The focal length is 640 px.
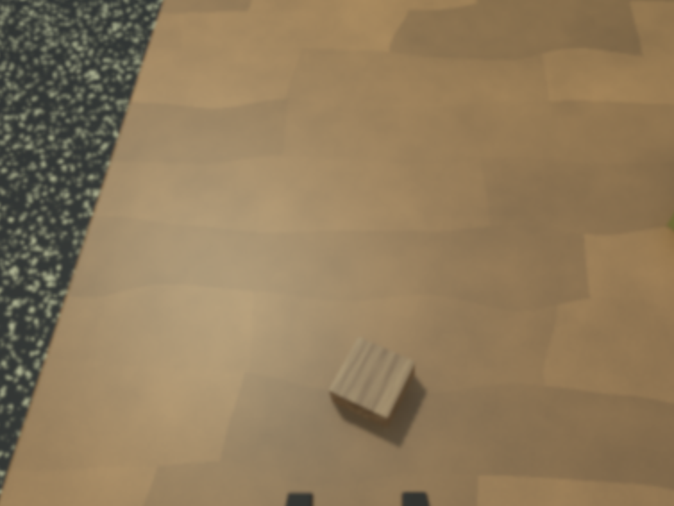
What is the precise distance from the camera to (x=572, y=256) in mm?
264

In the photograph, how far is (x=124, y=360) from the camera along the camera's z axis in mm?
257

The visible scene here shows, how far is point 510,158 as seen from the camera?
0.29m

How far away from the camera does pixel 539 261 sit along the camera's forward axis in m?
0.26

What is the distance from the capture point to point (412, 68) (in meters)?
0.33

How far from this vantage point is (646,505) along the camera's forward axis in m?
0.21
